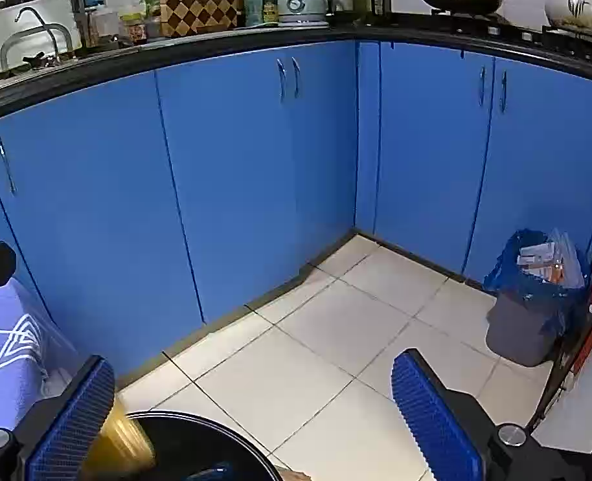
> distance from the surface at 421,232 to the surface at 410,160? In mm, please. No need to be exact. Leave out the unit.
251
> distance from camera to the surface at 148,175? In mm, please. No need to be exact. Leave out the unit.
784
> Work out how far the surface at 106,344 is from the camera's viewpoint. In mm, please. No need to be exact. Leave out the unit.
846
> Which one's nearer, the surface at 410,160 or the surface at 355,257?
surface at 410,160
